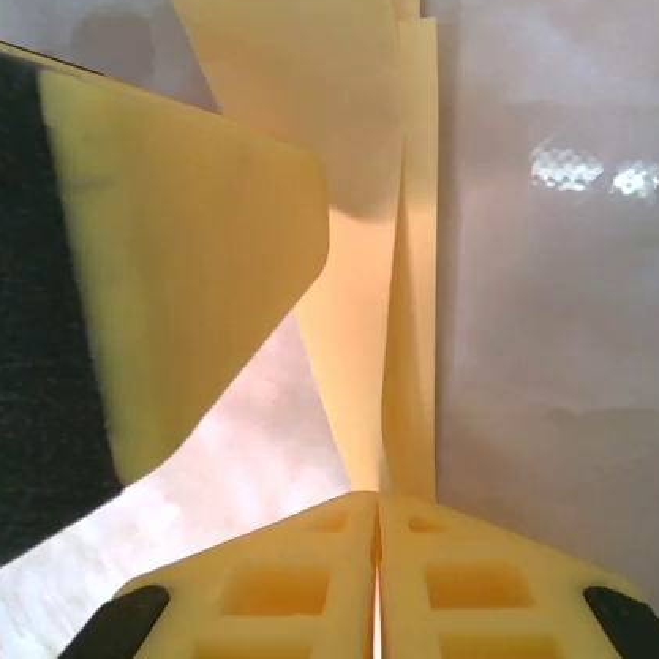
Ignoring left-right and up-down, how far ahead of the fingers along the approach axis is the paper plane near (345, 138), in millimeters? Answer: 21 millimeters
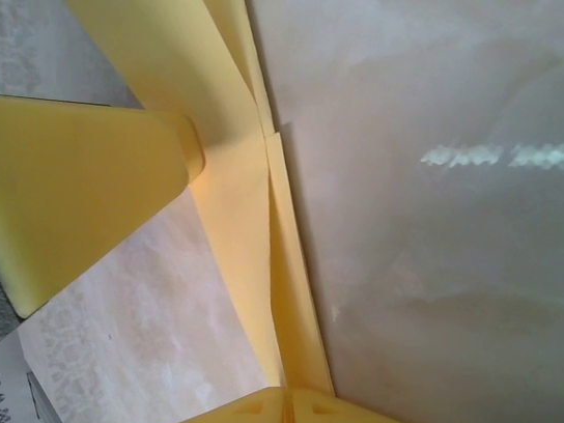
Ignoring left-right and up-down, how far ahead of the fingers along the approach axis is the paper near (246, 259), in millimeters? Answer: 19 millimeters
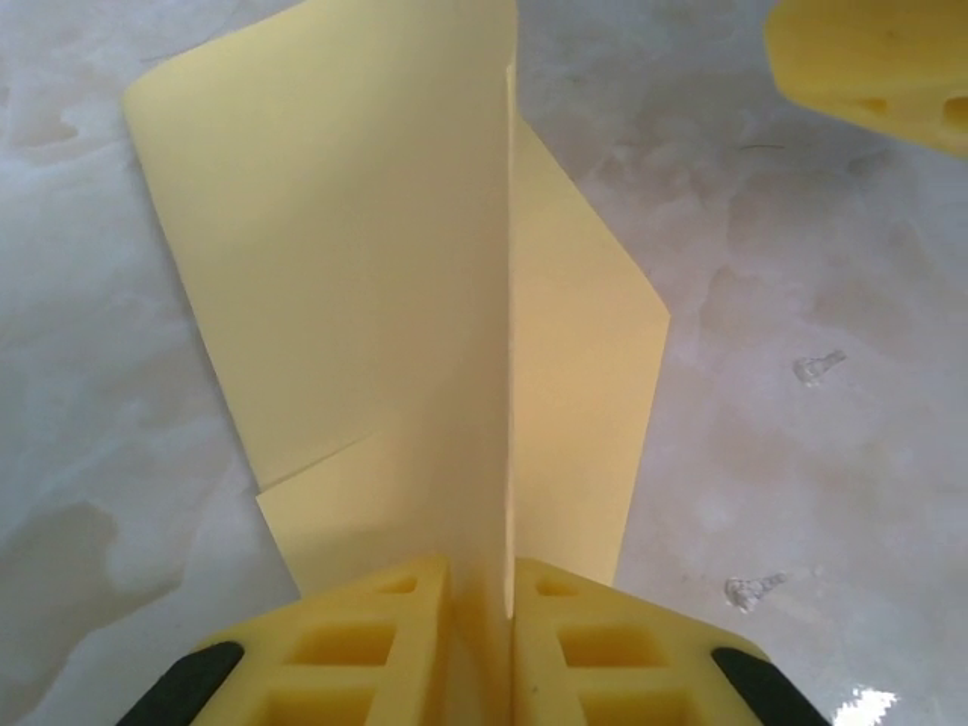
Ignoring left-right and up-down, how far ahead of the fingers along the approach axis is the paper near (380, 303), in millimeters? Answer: 53 millimeters
